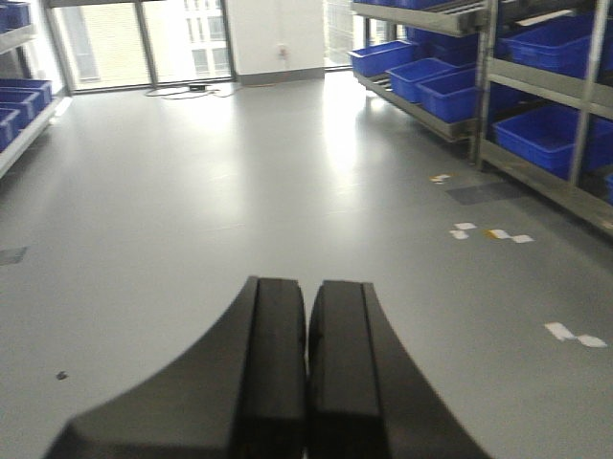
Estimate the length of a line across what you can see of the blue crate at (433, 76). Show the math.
True size ≈ 38.4 cm
Opposite edges: (392, 89), (456, 69)
Apparent size = √((456 − 392)² + (89 − 69)²) = 67 px
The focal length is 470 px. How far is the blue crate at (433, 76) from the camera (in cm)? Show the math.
Distance from the camera = focal length × true size / apparent size = 470 × 38.4 / 67 = 269.4 cm
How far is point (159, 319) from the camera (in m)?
1.53
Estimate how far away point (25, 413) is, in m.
1.23
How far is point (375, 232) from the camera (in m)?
1.94
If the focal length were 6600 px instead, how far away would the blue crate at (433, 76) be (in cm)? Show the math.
Distance from the camera = focal length × true size / apparent size = 6600 × 38.4 / 67 = 3782.7 cm
